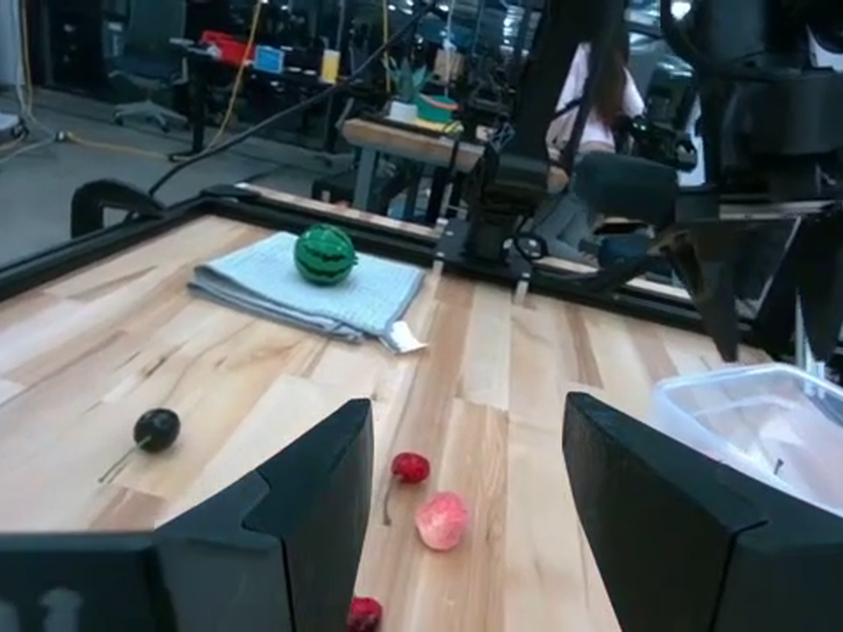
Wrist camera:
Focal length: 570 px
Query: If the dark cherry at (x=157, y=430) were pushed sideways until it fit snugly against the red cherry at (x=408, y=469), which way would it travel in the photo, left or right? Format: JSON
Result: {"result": "right"}
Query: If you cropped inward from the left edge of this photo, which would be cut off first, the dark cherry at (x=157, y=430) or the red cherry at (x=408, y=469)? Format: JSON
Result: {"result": "the dark cherry"}
